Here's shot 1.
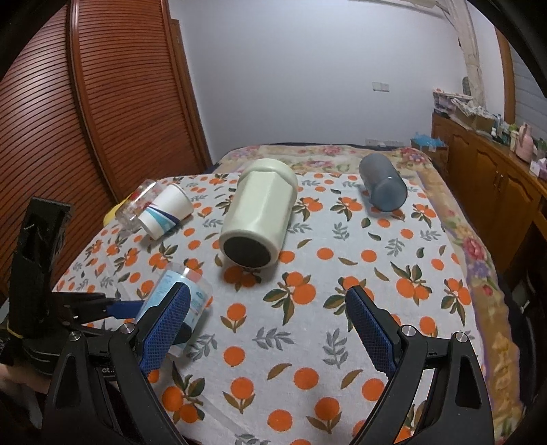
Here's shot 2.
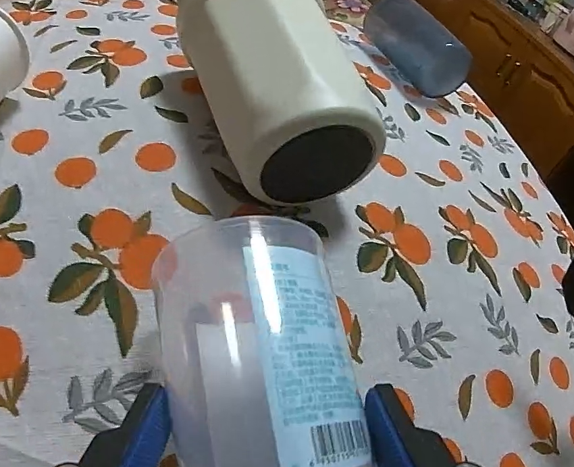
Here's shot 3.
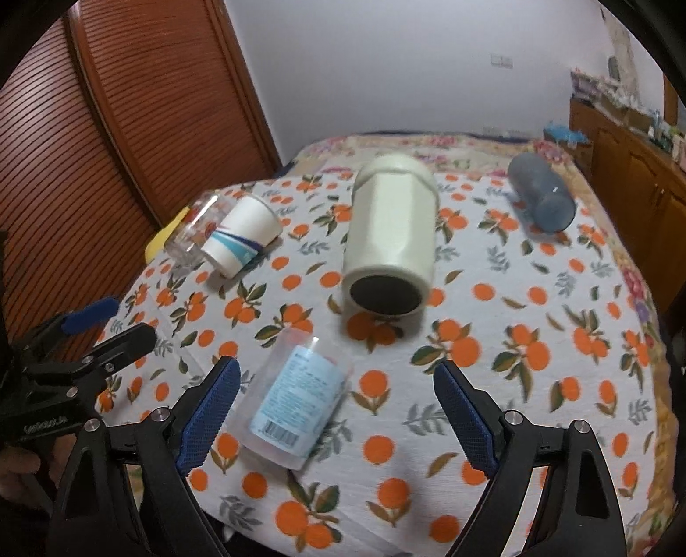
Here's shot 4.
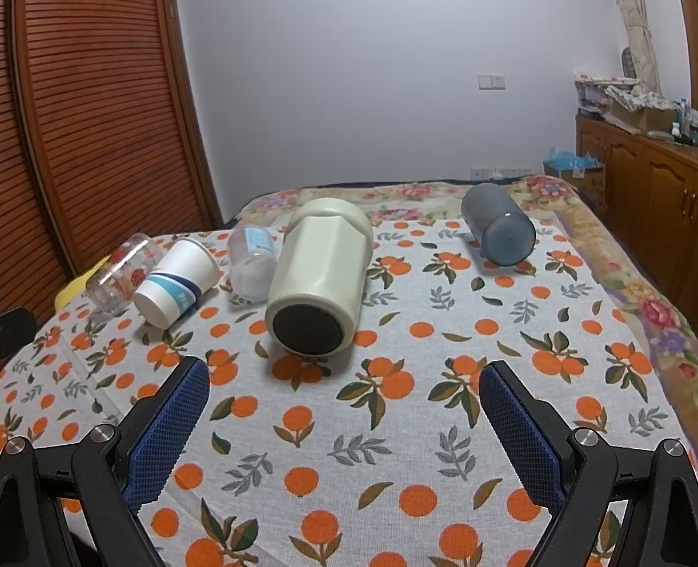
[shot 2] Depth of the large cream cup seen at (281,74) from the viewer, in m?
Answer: roughly 0.16m
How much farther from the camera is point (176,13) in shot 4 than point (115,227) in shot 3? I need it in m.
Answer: 0.98m
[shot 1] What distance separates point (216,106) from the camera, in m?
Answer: roughly 2.00m
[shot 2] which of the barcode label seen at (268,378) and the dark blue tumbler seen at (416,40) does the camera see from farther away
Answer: the dark blue tumbler
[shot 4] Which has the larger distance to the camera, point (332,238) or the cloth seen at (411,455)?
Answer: point (332,238)
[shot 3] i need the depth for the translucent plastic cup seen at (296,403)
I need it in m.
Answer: roughly 0.14m
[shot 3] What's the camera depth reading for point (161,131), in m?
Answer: roughly 0.66m
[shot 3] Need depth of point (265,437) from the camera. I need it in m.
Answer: roughly 0.12m
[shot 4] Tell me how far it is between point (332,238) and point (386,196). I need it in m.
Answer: roughly 1.14m
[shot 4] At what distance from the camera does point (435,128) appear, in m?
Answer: roughly 1.96m
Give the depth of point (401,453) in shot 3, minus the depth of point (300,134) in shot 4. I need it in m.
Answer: -1.95m
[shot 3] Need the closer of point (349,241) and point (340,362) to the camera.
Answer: point (340,362)
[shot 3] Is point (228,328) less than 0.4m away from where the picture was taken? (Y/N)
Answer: Y
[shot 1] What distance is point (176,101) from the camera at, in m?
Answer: roughly 1.05m
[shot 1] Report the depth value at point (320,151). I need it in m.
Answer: roughly 1.25m
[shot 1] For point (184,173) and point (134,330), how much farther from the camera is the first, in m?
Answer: roughly 1.15m
